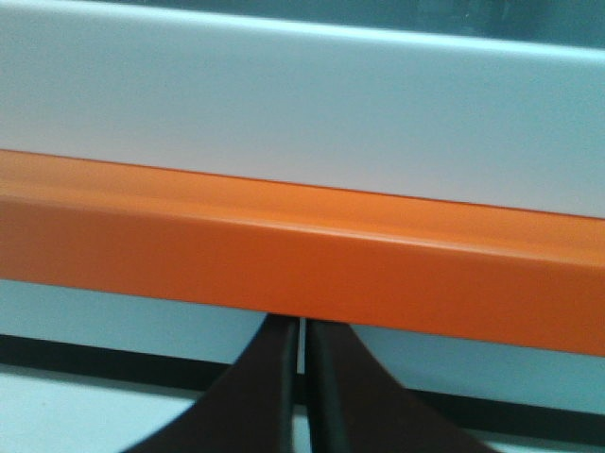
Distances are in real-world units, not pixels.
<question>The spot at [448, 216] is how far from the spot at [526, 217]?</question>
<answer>about 1.8 centimeters</answer>
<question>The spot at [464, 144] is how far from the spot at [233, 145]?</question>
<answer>about 5.5 centimeters</answer>
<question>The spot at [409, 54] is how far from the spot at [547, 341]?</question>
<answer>about 6.8 centimeters</answer>
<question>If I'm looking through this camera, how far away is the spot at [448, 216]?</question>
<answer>about 11.3 centimeters</answer>
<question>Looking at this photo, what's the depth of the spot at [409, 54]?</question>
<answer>about 10.0 centimeters</answer>
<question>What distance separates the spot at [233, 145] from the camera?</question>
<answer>about 11.6 centimeters</answer>
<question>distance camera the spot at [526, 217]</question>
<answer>about 11.3 centimeters</answer>
